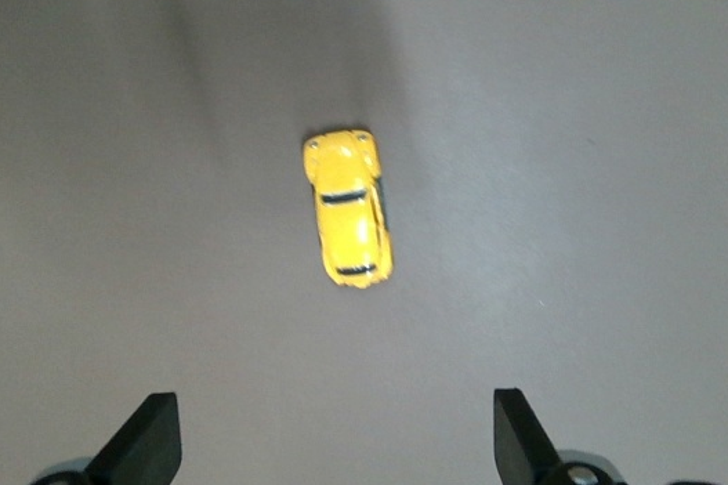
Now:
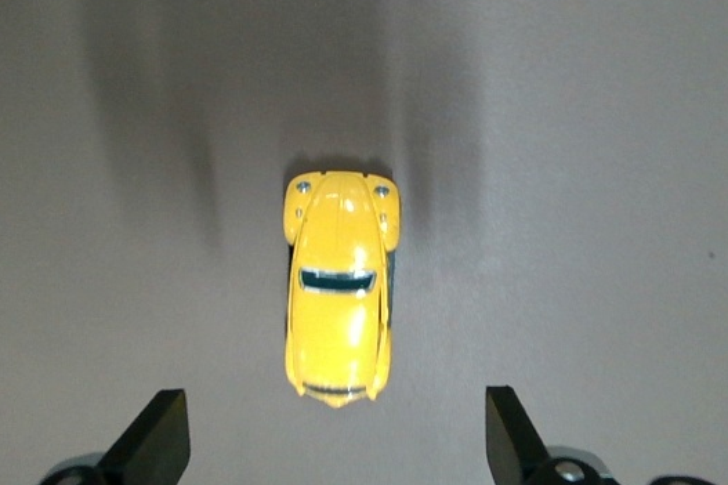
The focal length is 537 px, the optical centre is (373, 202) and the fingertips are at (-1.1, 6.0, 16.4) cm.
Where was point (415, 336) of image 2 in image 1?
[406, 234]
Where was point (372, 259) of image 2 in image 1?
[363, 180]
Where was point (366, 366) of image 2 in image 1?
[373, 249]
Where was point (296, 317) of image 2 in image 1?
[323, 223]
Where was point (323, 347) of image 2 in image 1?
[344, 240]
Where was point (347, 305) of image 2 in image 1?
[353, 210]
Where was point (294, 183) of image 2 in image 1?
[307, 143]
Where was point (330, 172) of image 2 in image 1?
[328, 133]
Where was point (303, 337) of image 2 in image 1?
[330, 236]
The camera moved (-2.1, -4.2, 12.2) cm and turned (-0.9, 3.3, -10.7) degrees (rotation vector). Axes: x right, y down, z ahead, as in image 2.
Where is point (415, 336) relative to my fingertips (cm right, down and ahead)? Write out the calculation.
Same point in image 1: (406, 234)
Lens distortion: small
With the camera's turn undone = (406, 234) rotated by (0.9, -3.3, 10.7) degrees = (369, 228)
Shift in y = 228 - 336 = -108 px
Pixels from centre = 228 - 202 = 26 px
Depth = (focal length * move down - pixels from centre * move ahead) / shift = (537 * (-4.2) - 26 * 12.2) / (-108) = (-2255.4 - 317.2) / (-108) = -2572.6 / (-108) = 23.8 cm
Right of the camera = (x - centre x) * depth / focal length = (415 - 373) * 23.8 / 537 = 1.9 cm
Down from the camera = (y - centre y) * depth / focal length = (336 - 202) * 23.8 / 537 = 5.9 cm
Offset = (right, down, depth) - fingertips = (1.9, 5.9, 23.8) - (-1.1, 6.0, 16.4) = (3.0, -0.1, 7.4) cm
Between the fingers? no
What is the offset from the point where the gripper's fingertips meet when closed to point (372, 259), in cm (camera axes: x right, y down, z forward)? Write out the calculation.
Same point in image 1: (363, 180)
Lens distortion: small
With the camera's turn undone = (363, 180) rotated by (0.9, -3.3, 10.7) degrees = (337, 167)
Shift in y = 167 - 259 = -92 px
Pixels from centre = 167 - 202 = -35 px
Depth = (focal length * move down - pixels from centre * move ahead) / shift = (537 * (-4.2) - (-35) * 12.2) / (-92) = (-2255.4 - (-427)) / (-92) = -1828.4 / (-92) = 19.9 cm
Right of the camera = (x - centre x) * depth / focal length = (372 - 373) * 19.9 / 537 = 0.0 cm
Down from the camera = (y - centre y) * depth / focal length = (259 - 202) * 19.9 / 537 = 2.1 cm
Offset = (right, down, depth) - fingertips = (0.0, 2.1, 19.9) - (-1.1, 6.0, 16.4) = (1.1, -3.9, 3.5) cm
Between the fingers? no
